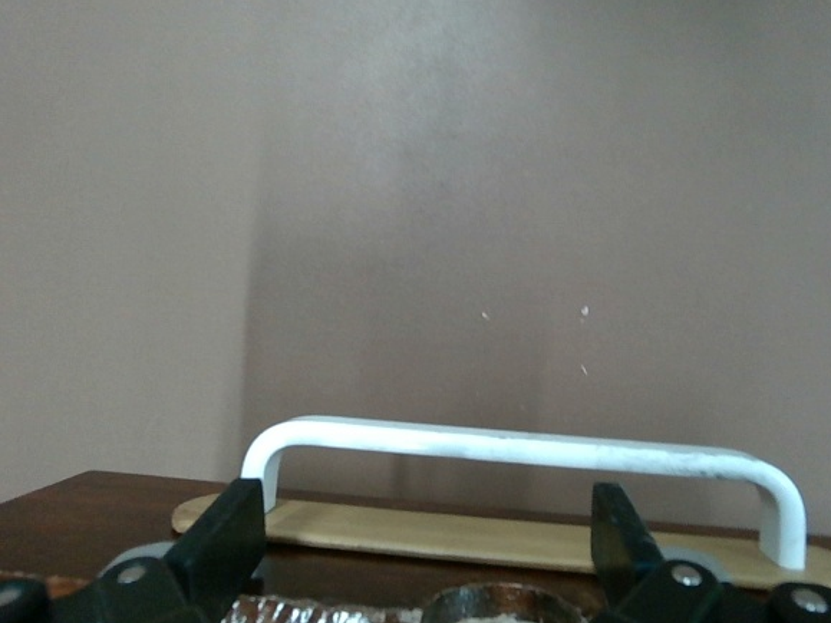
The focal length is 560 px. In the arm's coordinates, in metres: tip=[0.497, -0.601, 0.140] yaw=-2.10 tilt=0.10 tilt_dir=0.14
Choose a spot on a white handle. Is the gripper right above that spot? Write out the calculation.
White handle: at (782, 531)
Spot straight below the gripper: (463, 410)
Gap right in the image ~ 0.111 m
Gap up in the image ~ -0.014 m
Image right, in the arm's axes = (cos(yaw), sin(yaw)) = (cos(-2.10), sin(-2.10)) = (-0.505, -0.863)
Image up, in the arm's axes = (-sin(yaw), cos(yaw)) = (0.863, -0.505)
Move = gap right * image right + gap up * image up = 0.111 * (-0.505, -0.863) + (-0.014) * (0.863, -0.505) = (-0.068, -0.089) m
New position = tip + move = (0.497, -0.601) + (-0.068, -0.089) = (0.429, -0.690) m
Distance to move = sqrt((-0.068)**2 + (-0.089)**2) = 0.112 m
Lined up (within 0.02 m)? 0.112 >= 0.02, so no
